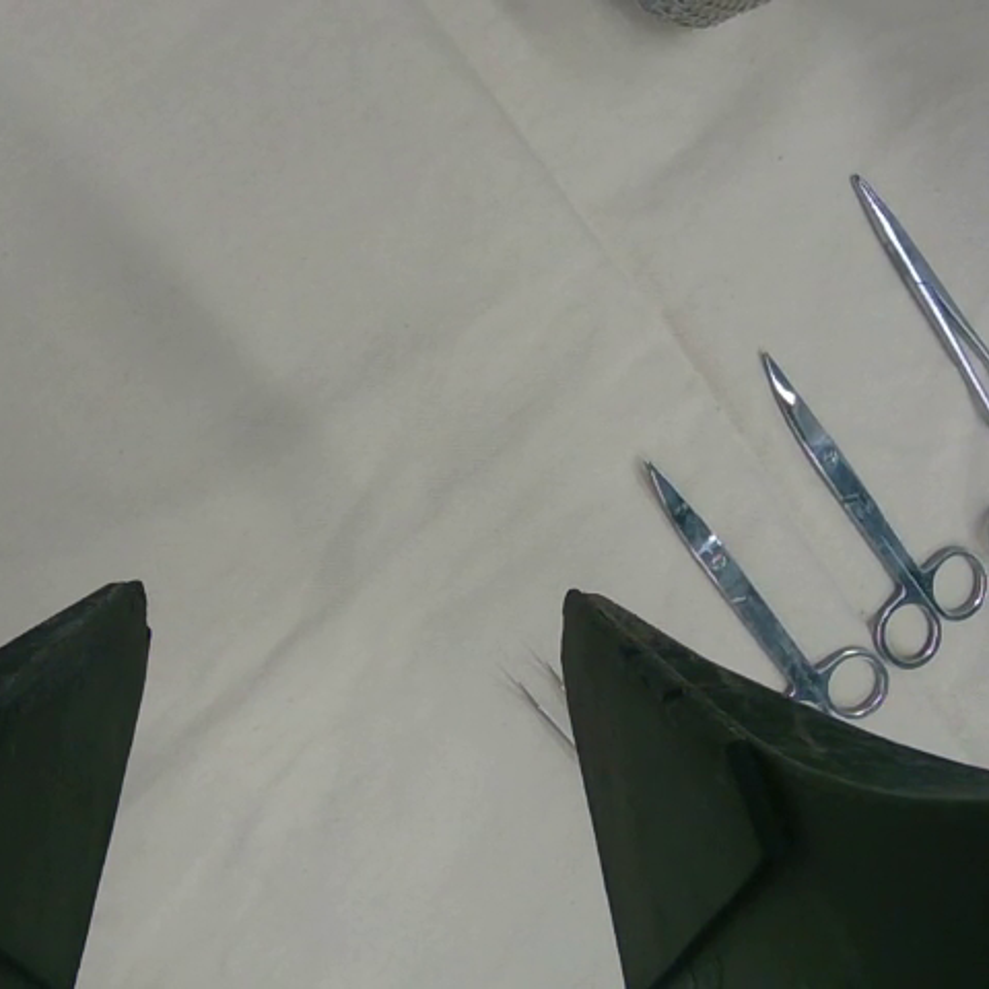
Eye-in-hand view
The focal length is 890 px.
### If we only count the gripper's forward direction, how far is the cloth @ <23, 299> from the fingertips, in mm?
129 mm

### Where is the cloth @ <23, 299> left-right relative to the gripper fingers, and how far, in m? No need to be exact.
left: 0.10 m

